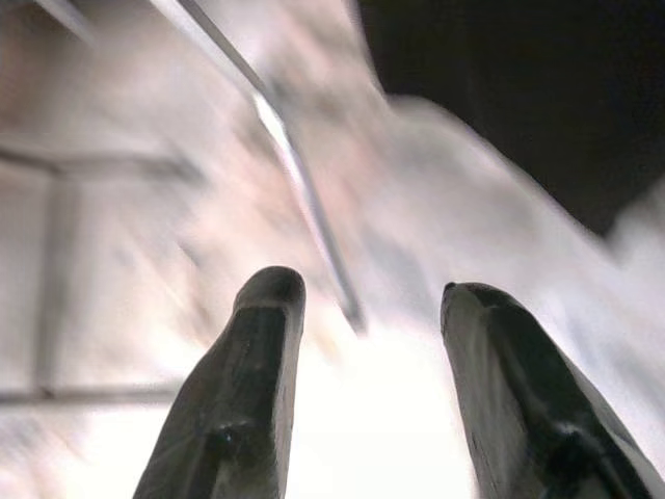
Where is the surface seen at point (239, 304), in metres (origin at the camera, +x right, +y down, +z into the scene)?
(-0.018, 0.011, 0.079)

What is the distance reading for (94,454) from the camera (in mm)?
805

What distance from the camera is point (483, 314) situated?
0.077m

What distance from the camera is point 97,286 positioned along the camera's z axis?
880 mm

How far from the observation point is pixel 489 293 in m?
0.084

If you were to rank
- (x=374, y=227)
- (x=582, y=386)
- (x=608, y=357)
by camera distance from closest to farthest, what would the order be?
1. (x=582, y=386)
2. (x=608, y=357)
3. (x=374, y=227)

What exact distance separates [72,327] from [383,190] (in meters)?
0.700

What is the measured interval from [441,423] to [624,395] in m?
0.270

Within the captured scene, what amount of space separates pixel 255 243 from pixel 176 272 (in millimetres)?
174

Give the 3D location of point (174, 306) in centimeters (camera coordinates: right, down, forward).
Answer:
(-31.6, 11.4, 82.7)

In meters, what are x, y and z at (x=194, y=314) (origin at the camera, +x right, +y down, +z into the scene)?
(-0.270, 0.128, 0.812)

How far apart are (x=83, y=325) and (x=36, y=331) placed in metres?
0.122

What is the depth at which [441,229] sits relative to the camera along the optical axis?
77.7 centimetres

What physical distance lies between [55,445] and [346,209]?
74.1 centimetres

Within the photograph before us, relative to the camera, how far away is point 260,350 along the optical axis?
64 millimetres

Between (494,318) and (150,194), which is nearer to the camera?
(494,318)

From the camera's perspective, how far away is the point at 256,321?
70mm

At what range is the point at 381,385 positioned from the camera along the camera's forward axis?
704 mm

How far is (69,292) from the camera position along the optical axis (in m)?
0.896

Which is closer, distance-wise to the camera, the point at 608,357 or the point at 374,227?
the point at 608,357

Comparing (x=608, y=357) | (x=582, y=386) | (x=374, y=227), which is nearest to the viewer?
(x=582, y=386)

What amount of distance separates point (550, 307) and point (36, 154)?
1192 millimetres

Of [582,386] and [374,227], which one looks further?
[374,227]
